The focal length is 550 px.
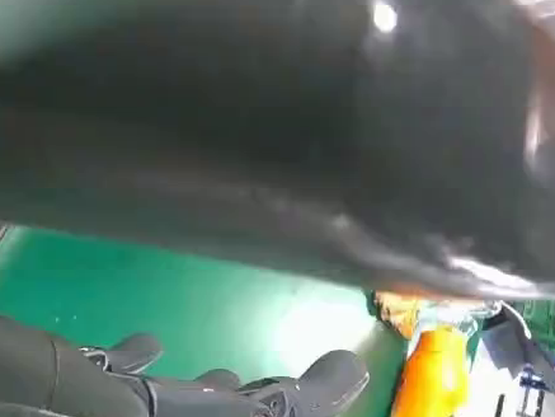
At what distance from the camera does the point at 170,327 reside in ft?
0.939

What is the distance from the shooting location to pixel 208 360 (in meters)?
0.316

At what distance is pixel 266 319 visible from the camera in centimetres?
36.8

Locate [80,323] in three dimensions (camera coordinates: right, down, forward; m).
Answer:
(-0.087, 0.051, 0.235)

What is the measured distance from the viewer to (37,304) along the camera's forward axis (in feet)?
0.708

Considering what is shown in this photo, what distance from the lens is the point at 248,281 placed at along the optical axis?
34.5 centimetres

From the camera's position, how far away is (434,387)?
0.545 meters

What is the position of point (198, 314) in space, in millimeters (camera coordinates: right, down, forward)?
(-45, 60, 305)

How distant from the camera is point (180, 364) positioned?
11.66 inches

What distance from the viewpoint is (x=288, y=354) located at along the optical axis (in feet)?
1.306

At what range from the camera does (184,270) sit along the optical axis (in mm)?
293
